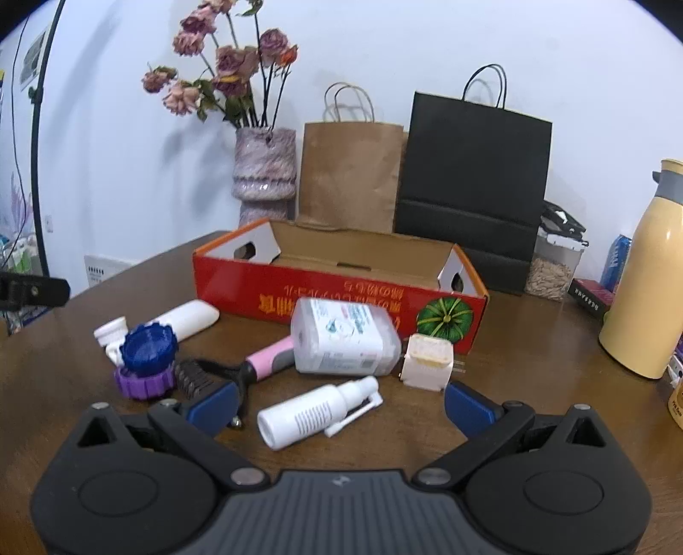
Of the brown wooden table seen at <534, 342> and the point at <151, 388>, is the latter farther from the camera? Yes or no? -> No.
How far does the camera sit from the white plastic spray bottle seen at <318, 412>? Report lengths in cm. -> 21.0
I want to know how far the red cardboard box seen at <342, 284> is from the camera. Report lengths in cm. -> 31.9
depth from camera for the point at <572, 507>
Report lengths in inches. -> 1.5
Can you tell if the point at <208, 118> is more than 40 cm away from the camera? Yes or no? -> Yes.
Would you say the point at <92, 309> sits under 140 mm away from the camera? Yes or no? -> No.
